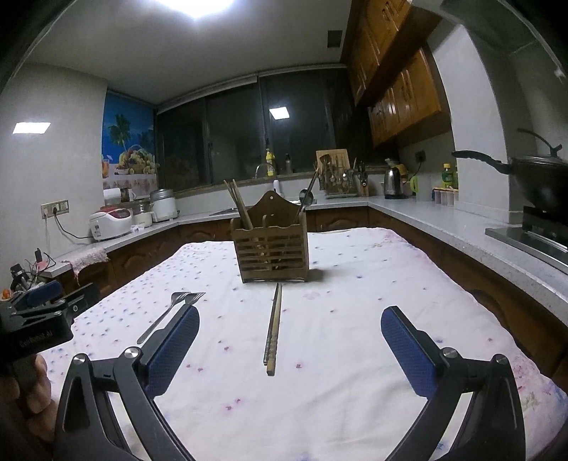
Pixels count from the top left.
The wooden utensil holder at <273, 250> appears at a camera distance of 434 mm.
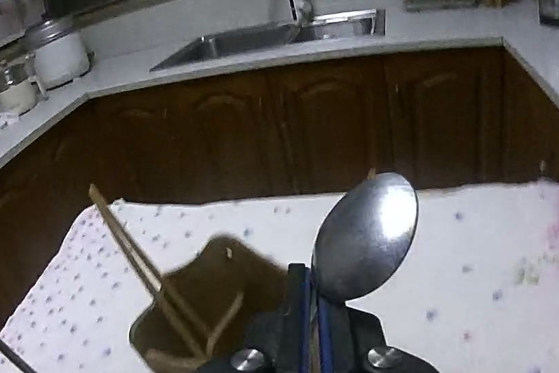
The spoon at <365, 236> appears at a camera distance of 99 mm.
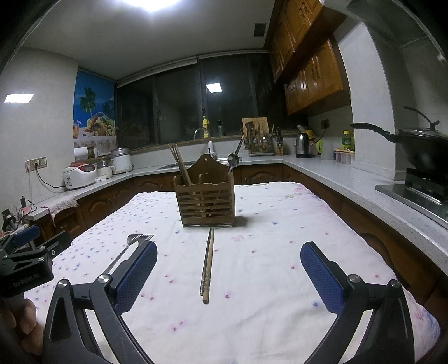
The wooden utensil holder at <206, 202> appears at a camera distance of 433 mm.
